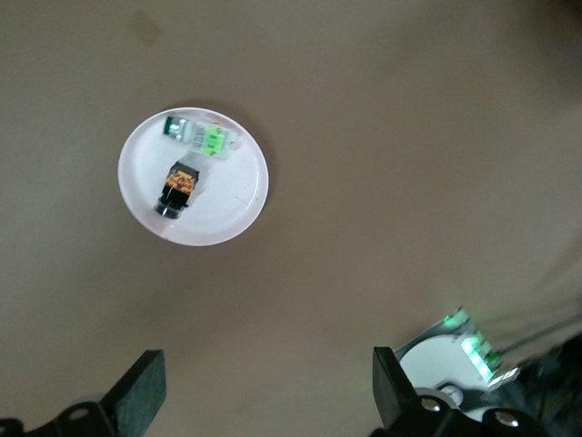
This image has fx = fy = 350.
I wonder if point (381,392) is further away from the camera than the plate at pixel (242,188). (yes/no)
No.
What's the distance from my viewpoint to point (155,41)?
Estimated at 38.8 centimetres.
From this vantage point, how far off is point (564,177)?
About 54.0 centimetres from the camera.
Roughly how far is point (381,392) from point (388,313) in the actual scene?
It comes to 51.2 centimetres.
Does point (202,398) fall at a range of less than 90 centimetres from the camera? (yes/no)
Yes.
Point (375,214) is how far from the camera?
That's 52.5 centimetres.
